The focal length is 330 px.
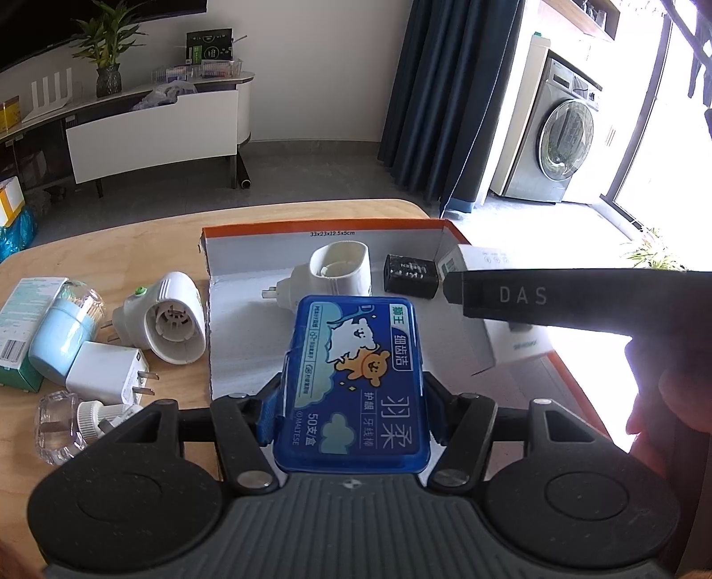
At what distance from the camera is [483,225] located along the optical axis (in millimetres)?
1283

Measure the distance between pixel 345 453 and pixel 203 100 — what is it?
105.1 cm

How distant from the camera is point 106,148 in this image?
73.5cm

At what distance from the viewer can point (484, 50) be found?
80.1cm

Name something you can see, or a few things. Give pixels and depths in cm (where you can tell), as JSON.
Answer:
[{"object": "wooden table", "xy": [133, 240], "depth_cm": 29.2}, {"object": "open orange-edged cardboard box", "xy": [321, 225], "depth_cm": 26.8}, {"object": "clear small bottle", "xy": [64, 425]}, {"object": "green-white carton", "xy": [24, 329]}, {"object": "flat blue plastic floss-pick case", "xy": [356, 382], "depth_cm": 12.3}, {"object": "clear lid", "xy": [86, 299]}]

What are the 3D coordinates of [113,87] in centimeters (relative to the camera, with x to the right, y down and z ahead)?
(-86.4, -77.3, 75.2)

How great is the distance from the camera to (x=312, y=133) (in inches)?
56.67

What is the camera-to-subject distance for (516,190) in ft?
4.951

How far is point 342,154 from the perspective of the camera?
1553 millimetres

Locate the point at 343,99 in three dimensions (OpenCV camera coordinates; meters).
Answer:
(-0.056, -0.961, 1.357)

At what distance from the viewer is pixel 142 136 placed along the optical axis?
77.1 centimetres

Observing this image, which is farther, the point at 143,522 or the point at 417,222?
the point at 417,222

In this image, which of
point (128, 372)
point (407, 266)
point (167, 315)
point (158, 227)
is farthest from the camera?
point (158, 227)

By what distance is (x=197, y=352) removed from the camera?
20.1 cm

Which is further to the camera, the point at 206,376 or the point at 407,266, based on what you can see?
the point at 407,266

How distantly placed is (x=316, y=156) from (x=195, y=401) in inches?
59.58

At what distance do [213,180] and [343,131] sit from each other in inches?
27.02

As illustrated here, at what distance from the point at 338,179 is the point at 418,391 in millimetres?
1336
